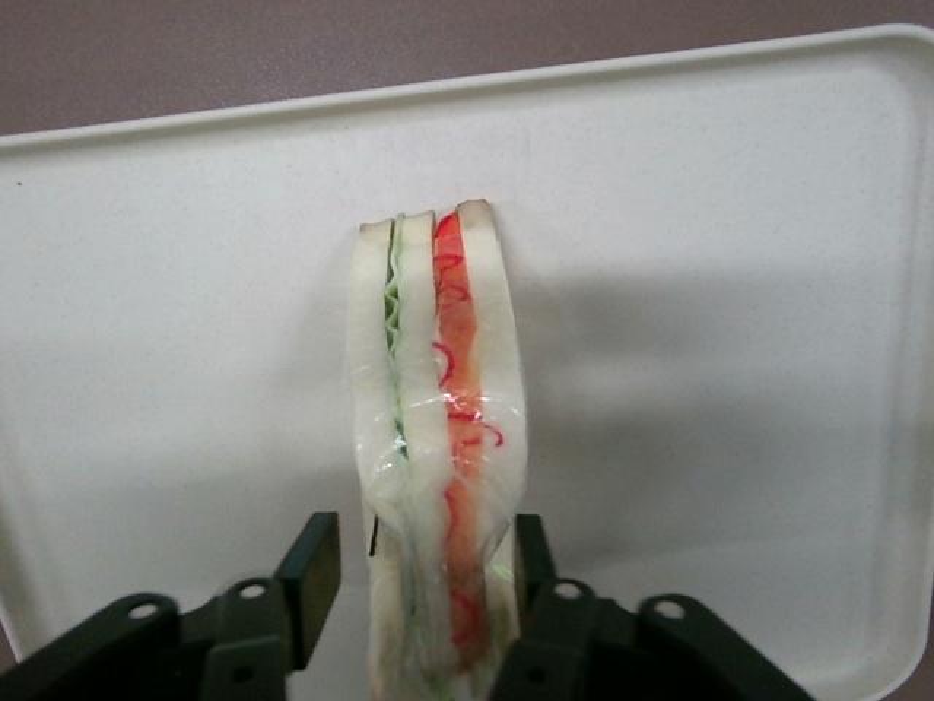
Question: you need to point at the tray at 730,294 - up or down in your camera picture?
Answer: Nudge it up.

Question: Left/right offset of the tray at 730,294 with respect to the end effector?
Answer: Something like 10.7 cm right.

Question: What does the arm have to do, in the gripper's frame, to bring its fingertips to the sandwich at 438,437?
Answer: 0.4 cm right, 3.7 cm up and 1.9 cm back in the gripper frame.

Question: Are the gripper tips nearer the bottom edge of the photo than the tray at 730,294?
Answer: Yes.

